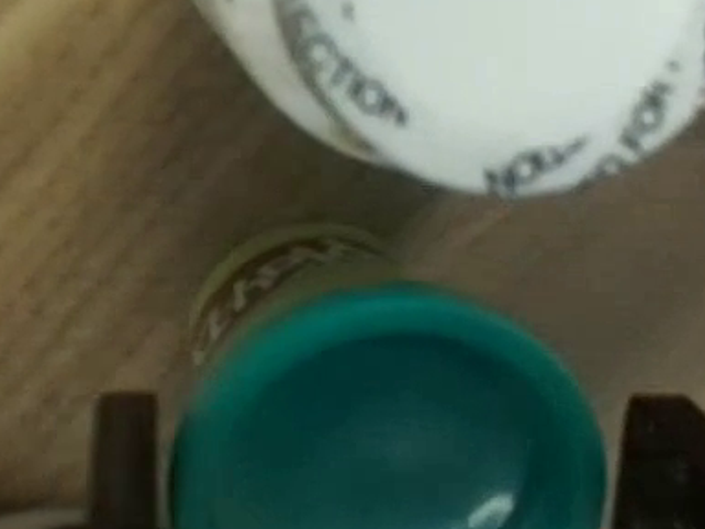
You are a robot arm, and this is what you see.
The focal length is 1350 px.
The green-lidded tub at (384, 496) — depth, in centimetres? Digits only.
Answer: 16.2
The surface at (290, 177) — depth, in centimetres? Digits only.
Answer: 19.9
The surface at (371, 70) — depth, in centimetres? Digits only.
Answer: 11.0
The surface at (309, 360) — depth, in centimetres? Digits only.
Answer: 15.3
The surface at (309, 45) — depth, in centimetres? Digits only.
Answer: 10.9
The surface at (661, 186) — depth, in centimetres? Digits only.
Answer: 21.2
